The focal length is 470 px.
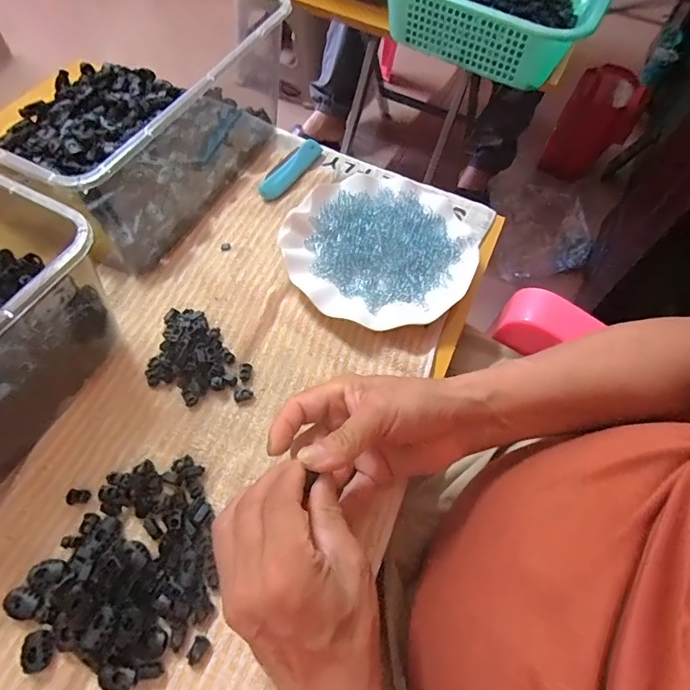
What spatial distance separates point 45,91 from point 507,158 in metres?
1.011

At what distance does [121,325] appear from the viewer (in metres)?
0.417

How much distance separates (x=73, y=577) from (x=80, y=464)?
0.251ft

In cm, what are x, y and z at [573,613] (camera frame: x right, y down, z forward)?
(12.5, 14.5, 26.3)

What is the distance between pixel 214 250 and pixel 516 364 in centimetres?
30.3

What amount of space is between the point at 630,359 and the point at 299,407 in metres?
0.257

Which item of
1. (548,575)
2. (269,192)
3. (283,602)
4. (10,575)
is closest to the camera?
(283,602)

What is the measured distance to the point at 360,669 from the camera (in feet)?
0.837

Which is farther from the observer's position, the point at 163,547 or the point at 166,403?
the point at 166,403

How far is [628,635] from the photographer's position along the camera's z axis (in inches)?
9.70

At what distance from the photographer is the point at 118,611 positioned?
31.4 centimetres

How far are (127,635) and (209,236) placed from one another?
33.1 cm

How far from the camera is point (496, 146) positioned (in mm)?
1130

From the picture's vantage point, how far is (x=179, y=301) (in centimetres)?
43.3

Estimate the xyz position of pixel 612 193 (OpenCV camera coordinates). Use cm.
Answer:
(73.7, -41.9, 122.7)

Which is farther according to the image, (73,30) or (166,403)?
(73,30)

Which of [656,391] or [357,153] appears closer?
[656,391]

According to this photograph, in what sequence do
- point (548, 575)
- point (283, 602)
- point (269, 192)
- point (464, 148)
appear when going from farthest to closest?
point (464, 148)
point (269, 192)
point (548, 575)
point (283, 602)

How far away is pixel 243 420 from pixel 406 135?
1.233 m

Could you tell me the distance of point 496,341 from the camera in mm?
489

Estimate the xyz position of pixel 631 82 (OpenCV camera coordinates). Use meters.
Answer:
(0.776, -0.711, 1.179)

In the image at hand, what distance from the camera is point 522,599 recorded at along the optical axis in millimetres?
281

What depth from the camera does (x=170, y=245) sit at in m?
0.449
